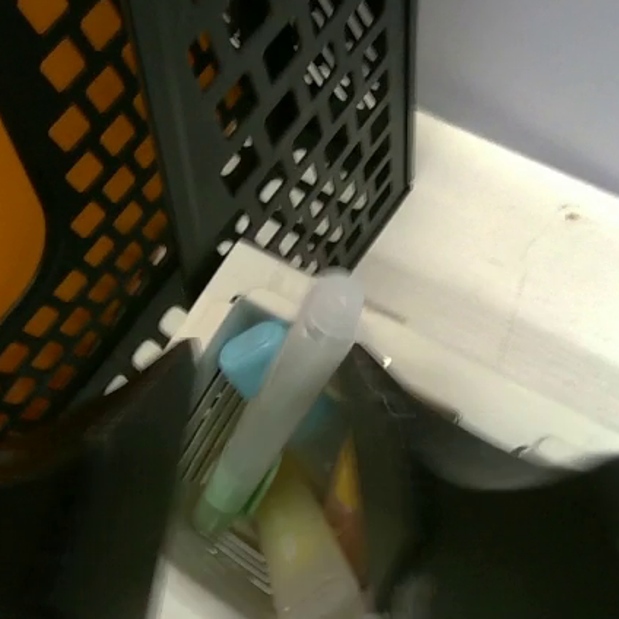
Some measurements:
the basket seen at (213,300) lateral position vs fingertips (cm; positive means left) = +1.9
